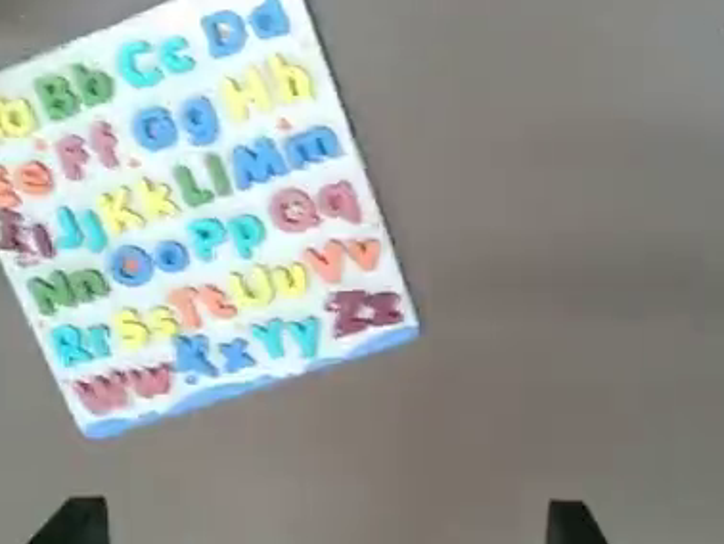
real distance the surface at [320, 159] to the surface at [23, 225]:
24 cm
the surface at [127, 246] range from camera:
59 cm
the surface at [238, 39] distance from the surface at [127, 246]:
18 cm
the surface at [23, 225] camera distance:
59 cm
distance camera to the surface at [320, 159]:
57 cm
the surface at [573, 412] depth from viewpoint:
61 cm
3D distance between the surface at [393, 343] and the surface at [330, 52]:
23 cm
